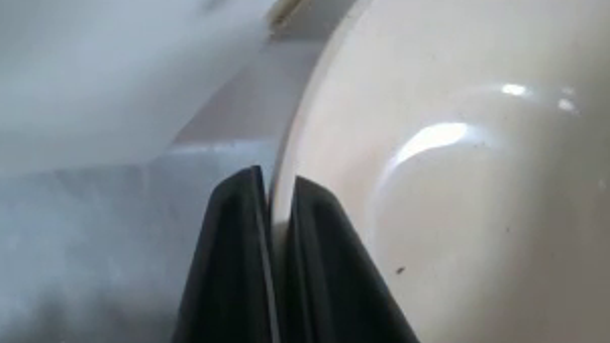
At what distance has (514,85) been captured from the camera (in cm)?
17.1

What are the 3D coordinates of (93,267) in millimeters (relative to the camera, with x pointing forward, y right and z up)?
(809, -268, -121)

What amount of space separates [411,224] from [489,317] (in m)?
0.033

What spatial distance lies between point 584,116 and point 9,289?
74.0 centimetres

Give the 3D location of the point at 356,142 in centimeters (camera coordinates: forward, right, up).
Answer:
(15.3, 1.1, 0.6)

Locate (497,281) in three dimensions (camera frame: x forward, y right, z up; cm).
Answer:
(17.7, 5.0, -2.9)

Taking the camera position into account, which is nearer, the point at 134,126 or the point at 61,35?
the point at 61,35

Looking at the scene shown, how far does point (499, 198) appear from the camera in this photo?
17.7 cm

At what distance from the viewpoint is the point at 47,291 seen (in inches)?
30.61

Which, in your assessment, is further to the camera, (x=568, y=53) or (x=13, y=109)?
(x=13, y=109)

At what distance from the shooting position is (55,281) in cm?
78.4

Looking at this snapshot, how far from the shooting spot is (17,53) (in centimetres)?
35.8

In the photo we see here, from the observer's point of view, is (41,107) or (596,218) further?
(41,107)

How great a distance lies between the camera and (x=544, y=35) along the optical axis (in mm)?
162

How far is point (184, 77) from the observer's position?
476 mm

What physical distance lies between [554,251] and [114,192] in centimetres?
73.1

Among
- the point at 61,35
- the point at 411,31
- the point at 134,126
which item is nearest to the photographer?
the point at 411,31

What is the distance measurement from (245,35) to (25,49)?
13.2 centimetres

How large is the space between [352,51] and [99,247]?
752 mm

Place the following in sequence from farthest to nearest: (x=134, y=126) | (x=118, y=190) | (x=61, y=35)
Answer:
(x=118, y=190) → (x=134, y=126) → (x=61, y=35)

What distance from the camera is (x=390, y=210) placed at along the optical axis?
0.553 feet

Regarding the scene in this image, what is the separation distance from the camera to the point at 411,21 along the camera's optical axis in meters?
0.140
